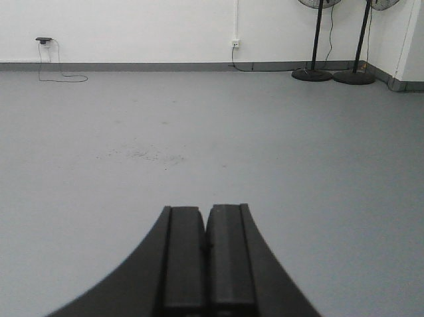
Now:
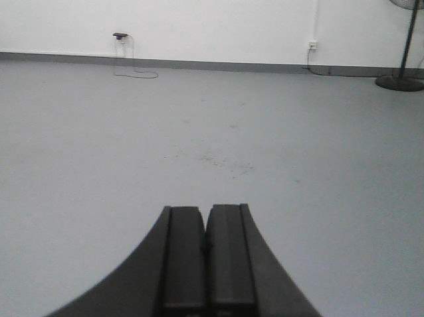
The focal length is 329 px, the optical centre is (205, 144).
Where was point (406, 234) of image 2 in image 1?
[314, 201]
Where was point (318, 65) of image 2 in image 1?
[242, 62]
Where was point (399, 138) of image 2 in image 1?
[311, 122]
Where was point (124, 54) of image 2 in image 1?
[49, 59]
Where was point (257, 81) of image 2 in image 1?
[187, 79]
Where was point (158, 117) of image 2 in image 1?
[89, 119]
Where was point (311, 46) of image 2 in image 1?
[234, 45]
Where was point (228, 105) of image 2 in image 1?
[160, 103]
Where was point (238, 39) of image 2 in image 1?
[165, 40]
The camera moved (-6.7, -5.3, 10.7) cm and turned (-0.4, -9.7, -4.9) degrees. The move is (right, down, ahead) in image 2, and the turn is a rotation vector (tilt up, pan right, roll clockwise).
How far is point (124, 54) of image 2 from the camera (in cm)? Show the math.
Match in image 1: (49, 59)
Lens distortion: small
Corrected for the turn = (49, 59) rotated by (0.4, 9.7, 4.9) degrees = (120, 52)
Parallax in x = 120 - 124 = -4 px, too small to triangulate
Depth ≈ 369.0 cm
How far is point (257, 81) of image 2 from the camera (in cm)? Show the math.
Match in image 1: (187, 79)
Lens distortion: small
Corrected for the turn = (187, 79) rotated by (0.4, 9.7, 4.9) degrees = (249, 77)
Parallax in x = 249 - 257 = -8 px, too small to triangulate
Depth ≈ 316.9 cm
